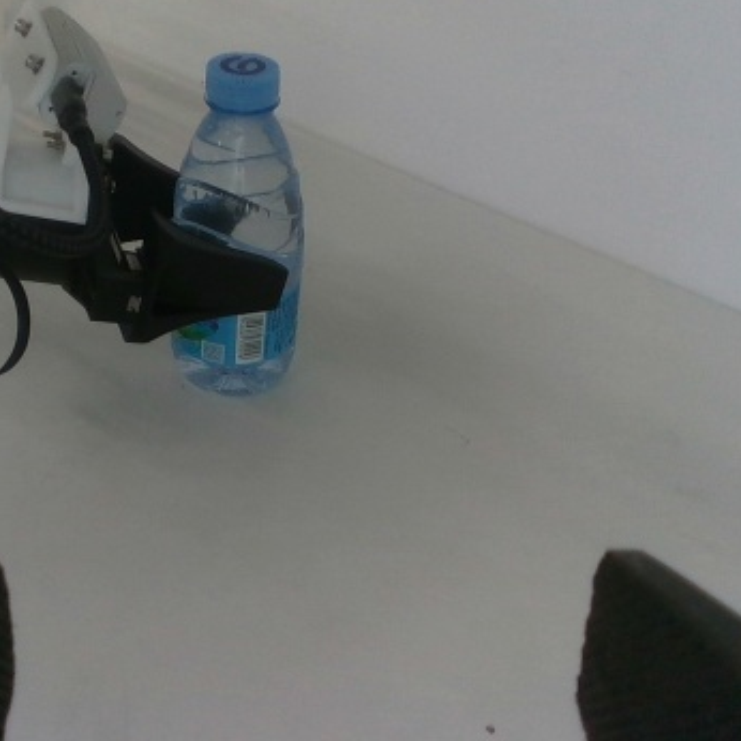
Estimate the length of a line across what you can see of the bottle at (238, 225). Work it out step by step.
True size ≈ 16.5 cm
Endpoints: (236, 395), (241, 54)
Apparent size = √((241 - 236)² + (395 - 54)²) = 341 px
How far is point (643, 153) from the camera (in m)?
0.576
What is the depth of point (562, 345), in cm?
53.7
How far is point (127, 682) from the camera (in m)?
0.365
